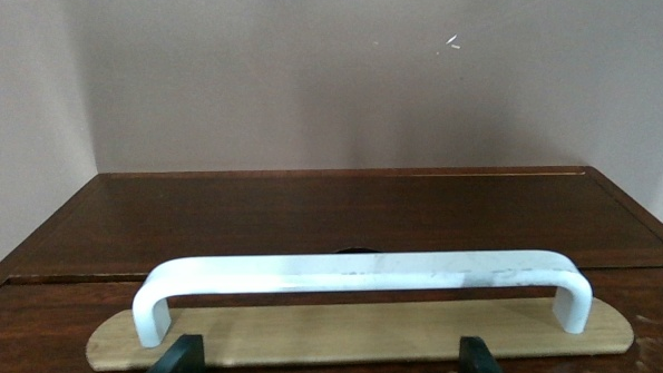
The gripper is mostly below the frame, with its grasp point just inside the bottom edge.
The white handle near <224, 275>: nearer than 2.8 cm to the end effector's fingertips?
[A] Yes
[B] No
B
